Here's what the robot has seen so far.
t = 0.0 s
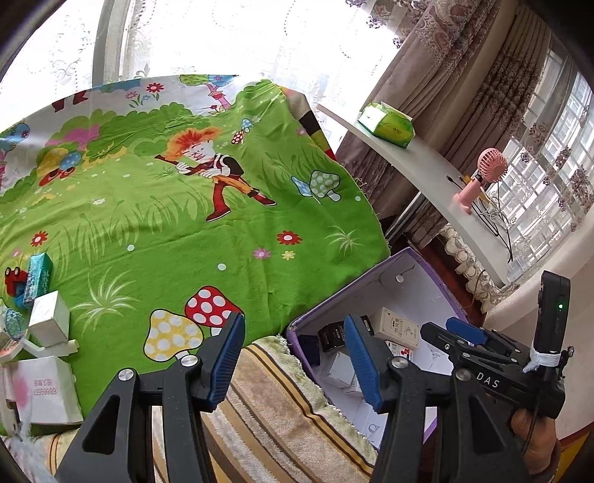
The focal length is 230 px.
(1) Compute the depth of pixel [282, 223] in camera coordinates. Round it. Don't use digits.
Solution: thirty-four centimetres
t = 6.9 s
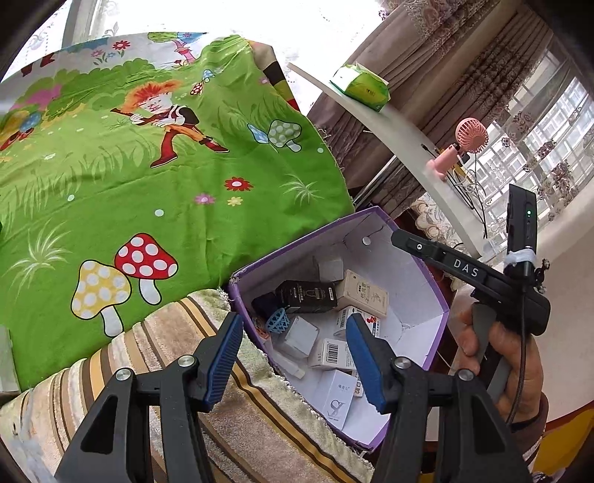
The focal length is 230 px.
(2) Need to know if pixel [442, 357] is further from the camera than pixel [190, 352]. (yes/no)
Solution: yes
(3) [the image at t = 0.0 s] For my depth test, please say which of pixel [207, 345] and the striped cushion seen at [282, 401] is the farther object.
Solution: the striped cushion seen at [282, 401]
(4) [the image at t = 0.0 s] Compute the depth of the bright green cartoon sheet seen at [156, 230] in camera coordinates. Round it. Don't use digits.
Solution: twenty-six centimetres
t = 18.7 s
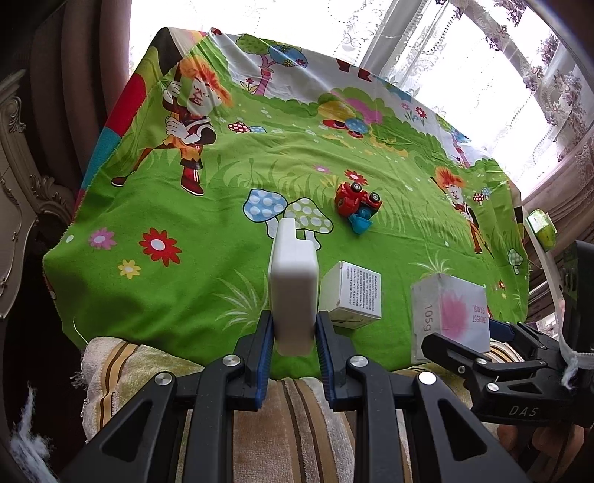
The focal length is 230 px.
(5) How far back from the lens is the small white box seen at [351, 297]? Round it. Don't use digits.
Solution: sixteen centimetres
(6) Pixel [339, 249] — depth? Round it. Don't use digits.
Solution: twenty-four centimetres
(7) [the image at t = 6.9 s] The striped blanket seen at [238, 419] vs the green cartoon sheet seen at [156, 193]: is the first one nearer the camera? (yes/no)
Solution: yes
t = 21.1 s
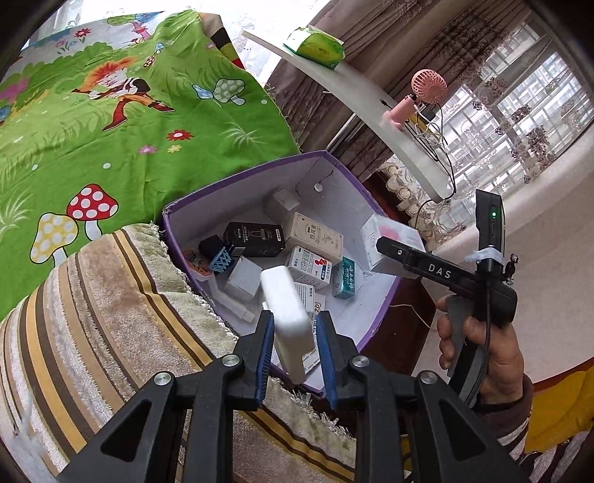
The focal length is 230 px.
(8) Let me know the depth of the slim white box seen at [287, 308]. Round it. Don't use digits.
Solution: thirteen centimetres
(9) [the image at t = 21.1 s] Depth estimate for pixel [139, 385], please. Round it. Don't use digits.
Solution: seven centimetres
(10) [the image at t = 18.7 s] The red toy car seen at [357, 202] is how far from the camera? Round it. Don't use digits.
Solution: twenty-five centimetres
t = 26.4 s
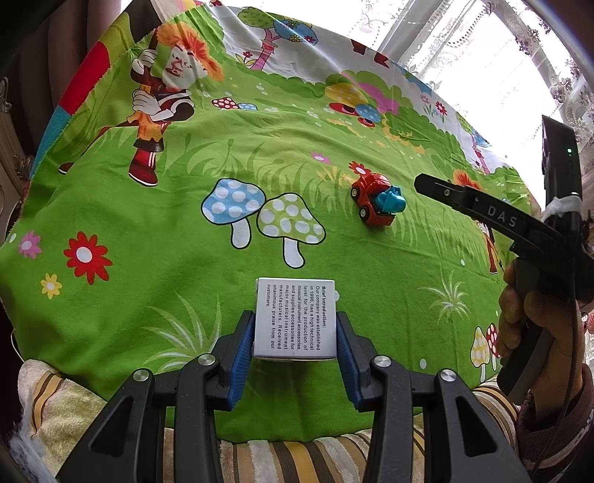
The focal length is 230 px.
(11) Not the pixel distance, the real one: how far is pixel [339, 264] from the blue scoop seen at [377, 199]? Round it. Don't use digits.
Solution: seven centimetres
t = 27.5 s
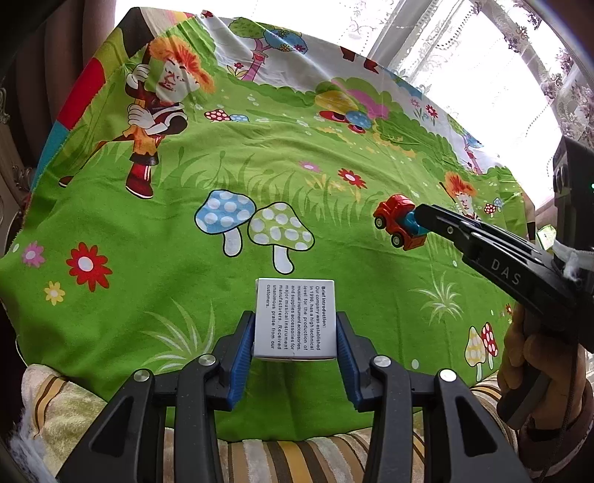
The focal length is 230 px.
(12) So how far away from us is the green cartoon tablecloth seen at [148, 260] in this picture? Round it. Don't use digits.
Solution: thirteen centimetres
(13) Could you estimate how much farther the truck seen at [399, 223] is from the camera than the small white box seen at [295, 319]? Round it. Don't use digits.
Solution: eight centimetres
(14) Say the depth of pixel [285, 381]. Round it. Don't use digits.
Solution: thirteen centimetres
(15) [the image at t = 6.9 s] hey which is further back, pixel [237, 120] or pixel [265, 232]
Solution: pixel [237, 120]
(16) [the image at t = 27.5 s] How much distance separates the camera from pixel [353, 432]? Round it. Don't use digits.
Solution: twelve centimetres
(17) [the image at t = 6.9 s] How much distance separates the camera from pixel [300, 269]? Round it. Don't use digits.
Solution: thirty-eight centimetres
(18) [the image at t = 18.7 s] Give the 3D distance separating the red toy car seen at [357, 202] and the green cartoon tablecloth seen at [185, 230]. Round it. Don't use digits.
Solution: eighteen centimetres
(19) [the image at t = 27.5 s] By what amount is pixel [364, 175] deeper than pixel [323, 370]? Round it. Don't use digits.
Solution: fourteen centimetres
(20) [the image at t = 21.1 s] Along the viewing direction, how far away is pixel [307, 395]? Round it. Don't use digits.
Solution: seventeen centimetres
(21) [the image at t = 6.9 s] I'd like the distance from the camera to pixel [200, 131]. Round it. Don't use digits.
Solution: thirty centimetres
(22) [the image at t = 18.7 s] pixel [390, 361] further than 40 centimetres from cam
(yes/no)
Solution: no
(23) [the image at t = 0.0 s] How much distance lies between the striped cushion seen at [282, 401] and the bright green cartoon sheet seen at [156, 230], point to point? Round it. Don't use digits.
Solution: twenty-five centimetres
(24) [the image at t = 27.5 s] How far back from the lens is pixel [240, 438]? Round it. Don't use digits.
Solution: ten centimetres
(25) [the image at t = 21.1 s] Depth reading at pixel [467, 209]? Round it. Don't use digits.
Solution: one hundred twenty-four centimetres
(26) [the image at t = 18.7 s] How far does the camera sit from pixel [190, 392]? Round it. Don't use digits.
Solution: six centimetres
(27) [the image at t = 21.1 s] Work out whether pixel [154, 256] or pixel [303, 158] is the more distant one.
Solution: pixel [303, 158]
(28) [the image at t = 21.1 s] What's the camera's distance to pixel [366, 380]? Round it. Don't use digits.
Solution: seven centimetres
